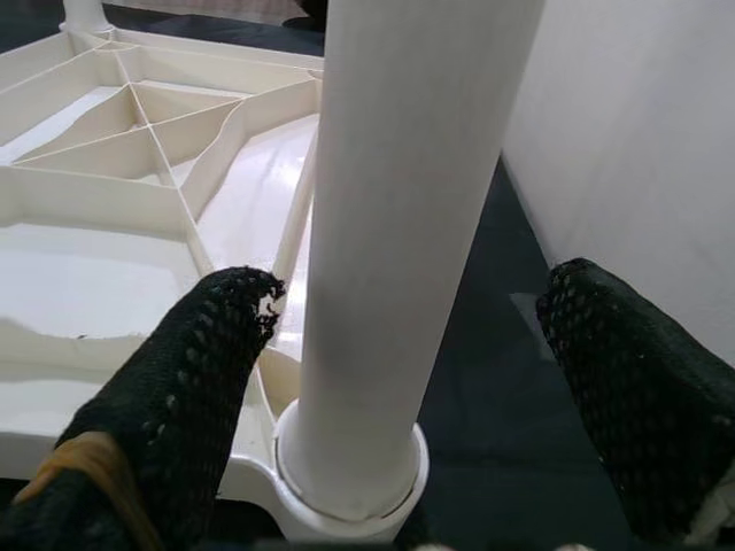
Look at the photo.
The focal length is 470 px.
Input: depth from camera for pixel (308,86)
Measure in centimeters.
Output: 40.2 cm
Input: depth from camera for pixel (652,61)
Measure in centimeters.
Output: 32.4 cm
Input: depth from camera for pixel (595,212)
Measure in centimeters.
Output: 37.0 cm
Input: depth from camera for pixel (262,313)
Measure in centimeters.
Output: 9.3 cm
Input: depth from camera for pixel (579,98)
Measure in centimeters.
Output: 41.0 cm
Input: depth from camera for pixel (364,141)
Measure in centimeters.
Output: 8.3 cm
